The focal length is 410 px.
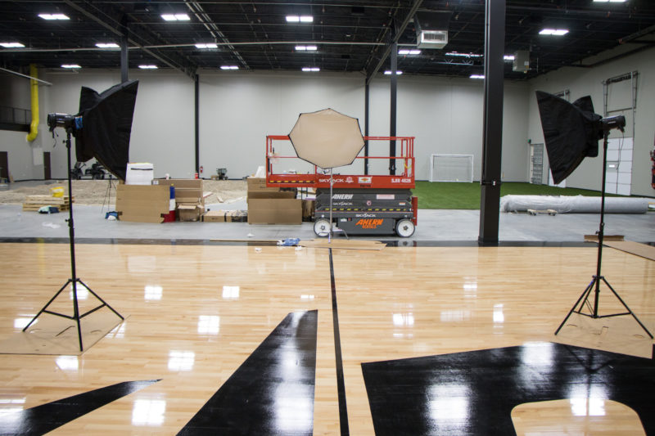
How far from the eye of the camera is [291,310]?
3889mm

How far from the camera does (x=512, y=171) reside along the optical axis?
25.6m

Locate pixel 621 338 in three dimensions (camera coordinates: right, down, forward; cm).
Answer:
(234, 96, 331)

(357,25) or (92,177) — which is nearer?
(357,25)

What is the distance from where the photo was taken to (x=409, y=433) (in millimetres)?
2061

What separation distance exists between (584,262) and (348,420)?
5347mm

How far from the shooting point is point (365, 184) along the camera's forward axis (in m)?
7.90

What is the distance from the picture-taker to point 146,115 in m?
24.0

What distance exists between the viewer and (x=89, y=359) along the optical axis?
2861 mm

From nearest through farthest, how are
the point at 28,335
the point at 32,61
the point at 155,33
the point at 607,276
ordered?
the point at 28,335 → the point at 607,276 → the point at 155,33 → the point at 32,61

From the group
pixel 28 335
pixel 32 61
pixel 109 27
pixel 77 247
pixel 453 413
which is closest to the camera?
pixel 453 413

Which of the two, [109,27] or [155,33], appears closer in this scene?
[109,27]

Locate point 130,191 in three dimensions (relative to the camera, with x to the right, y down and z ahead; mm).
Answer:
(-4636, -617, 9758)

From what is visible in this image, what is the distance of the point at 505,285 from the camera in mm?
4789

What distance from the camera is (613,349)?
3.10 m

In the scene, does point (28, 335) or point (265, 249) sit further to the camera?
point (265, 249)

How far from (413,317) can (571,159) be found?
192 cm

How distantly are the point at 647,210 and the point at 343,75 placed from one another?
55.3 feet

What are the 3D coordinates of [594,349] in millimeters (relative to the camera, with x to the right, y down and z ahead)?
(1999, 986, 3100)

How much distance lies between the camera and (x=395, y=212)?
26.4 feet

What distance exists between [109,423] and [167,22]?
659 inches

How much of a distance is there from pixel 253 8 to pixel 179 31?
4.64m

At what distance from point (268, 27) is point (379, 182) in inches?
454
